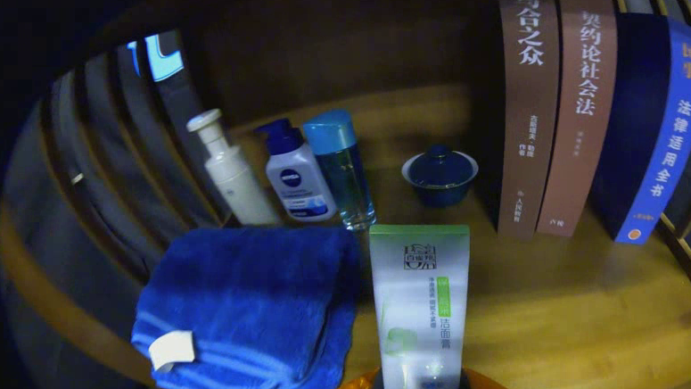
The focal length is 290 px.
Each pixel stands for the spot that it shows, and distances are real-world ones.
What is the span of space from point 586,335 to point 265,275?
24.2 cm

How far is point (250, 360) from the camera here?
15.2cm

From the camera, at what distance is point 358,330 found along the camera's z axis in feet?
0.66

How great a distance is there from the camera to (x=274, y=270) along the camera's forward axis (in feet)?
0.65

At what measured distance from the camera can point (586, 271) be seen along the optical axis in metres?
0.17

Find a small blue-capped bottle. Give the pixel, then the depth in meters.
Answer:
(295, 174), 0.296 meters

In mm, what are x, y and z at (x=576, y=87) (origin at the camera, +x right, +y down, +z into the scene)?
(141, -95, 139)

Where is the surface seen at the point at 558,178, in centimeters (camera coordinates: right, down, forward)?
(16.4, -2.3, 18.7)

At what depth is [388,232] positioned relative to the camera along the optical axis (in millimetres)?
106

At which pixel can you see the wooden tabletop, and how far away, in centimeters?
(587,324), 13.7 centimeters

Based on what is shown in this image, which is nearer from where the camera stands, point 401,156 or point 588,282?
point 588,282

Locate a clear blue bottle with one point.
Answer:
(340,170)

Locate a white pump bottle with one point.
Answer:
(232, 170)

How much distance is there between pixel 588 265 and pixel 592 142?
12.5 centimetres

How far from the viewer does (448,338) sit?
9.5 centimetres

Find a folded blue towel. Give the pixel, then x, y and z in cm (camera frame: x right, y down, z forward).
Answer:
(248, 315), at (-6.9, 8.5, 17.1)

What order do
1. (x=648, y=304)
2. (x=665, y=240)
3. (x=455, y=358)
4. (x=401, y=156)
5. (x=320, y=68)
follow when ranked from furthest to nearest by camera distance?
1. (x=401, y=156)
2. (x=320, y=68)
3. (x=665, y=240)
4. (x=648, y=304)
5. (x=455, y=358)

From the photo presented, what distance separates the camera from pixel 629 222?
0.17 meters

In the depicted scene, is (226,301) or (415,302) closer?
(415,302)

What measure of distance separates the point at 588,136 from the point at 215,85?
43.4 cm

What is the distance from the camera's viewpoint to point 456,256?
0.10 meters

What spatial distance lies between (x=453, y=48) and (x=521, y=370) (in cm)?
35.9

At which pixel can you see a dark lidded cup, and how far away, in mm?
[440,175], 267 mm
